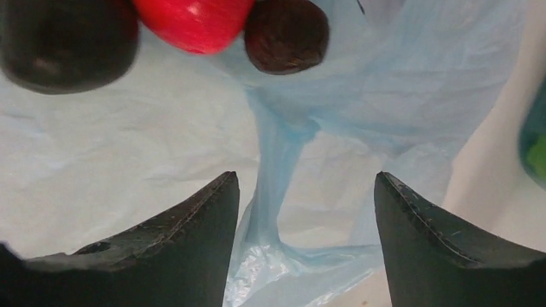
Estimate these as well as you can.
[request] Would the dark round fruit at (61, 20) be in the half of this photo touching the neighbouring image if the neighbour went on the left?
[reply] Yes.
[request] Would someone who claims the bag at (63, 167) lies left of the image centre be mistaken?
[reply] No.
